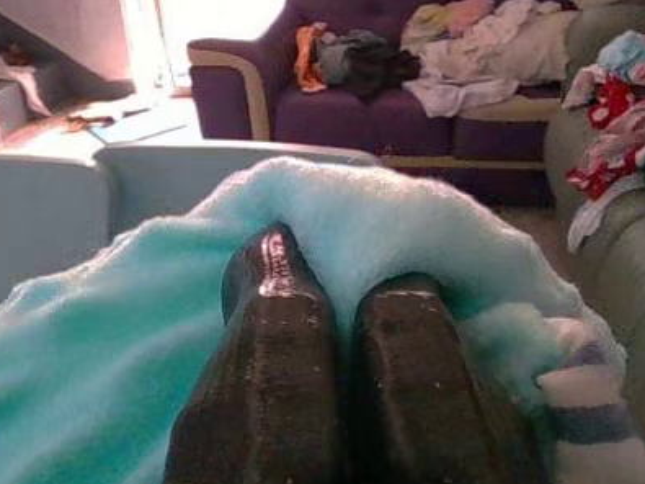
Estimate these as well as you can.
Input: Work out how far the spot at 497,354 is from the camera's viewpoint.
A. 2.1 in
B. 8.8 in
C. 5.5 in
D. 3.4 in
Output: D
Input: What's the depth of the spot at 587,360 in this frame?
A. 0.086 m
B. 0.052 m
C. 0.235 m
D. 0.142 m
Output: A
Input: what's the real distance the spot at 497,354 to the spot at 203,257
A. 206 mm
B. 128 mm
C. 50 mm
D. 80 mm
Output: C
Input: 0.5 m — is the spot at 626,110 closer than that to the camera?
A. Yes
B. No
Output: B
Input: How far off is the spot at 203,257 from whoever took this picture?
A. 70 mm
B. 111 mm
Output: B
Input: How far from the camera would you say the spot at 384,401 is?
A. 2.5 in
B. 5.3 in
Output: A
